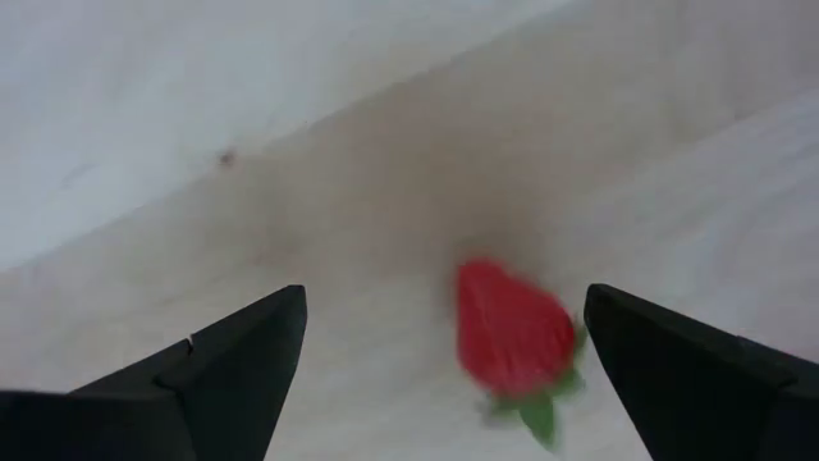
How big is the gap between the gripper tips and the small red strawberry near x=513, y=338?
About 1.8 cm from the small red strawberry near x=513, y=338.

